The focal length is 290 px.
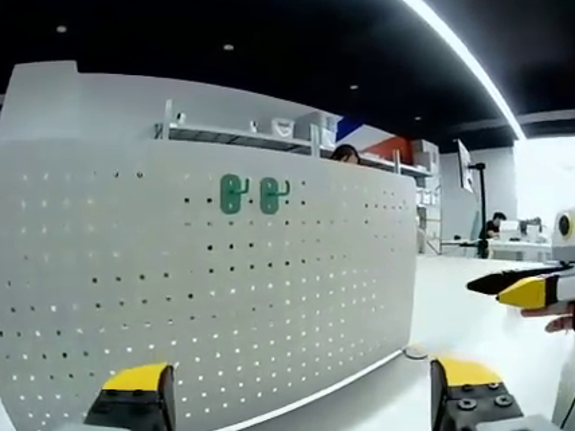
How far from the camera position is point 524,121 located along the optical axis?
347.7 centimetres

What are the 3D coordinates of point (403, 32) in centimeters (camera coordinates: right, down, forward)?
(109.5, -180.0, 217.8)

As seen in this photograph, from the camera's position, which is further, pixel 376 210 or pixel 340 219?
pixel 376 210

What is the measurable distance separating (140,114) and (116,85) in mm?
443

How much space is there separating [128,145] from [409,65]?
3337 mm

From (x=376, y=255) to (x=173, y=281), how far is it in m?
0.33

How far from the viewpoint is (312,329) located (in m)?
0.38

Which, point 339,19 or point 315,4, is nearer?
point 315,4

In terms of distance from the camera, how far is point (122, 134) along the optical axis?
7.620 feet

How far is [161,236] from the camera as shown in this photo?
0.888 ft

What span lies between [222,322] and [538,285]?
1.081 ft

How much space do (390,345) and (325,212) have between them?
320 mm

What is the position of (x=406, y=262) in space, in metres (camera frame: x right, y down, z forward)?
(0.234, 0.091, 0.521)

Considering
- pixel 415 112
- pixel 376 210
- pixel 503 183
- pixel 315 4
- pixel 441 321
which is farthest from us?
pixel 503 183

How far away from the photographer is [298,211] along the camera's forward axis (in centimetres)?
36.9

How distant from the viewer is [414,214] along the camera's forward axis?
0.54 meters

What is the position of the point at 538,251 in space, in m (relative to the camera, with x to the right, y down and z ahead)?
(3.304, 0.415, 2.643)

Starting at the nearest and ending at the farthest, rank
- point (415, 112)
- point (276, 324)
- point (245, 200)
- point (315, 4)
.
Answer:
point (245, 200), point (276, 324), point (315, 4), point (415, 112)

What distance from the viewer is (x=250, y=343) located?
32.5 centimetres

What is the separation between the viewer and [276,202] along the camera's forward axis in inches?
13.75

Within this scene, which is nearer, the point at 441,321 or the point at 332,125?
the point at 441,321

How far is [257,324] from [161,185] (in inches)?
7.77

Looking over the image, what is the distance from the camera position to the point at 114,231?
242 mm
